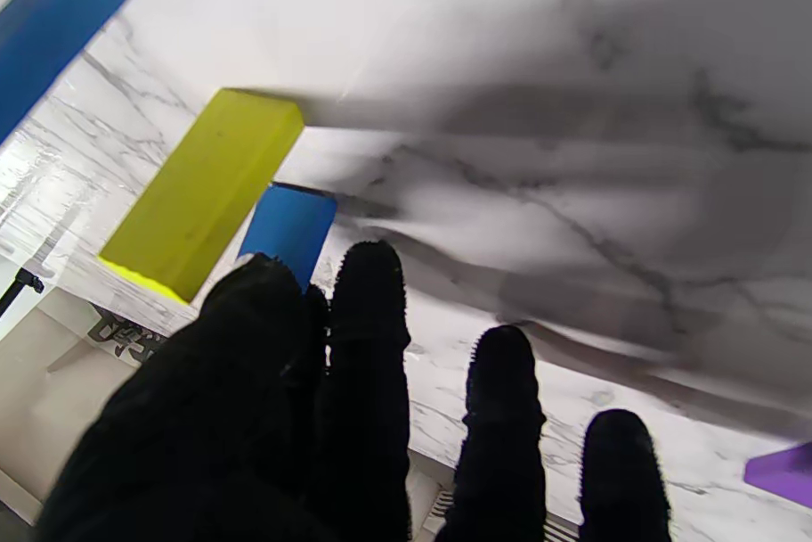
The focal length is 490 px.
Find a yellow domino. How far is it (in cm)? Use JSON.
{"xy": [183, 220], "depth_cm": 8.9}
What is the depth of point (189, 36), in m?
0.09
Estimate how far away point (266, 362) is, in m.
0.07
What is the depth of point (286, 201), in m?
0.11
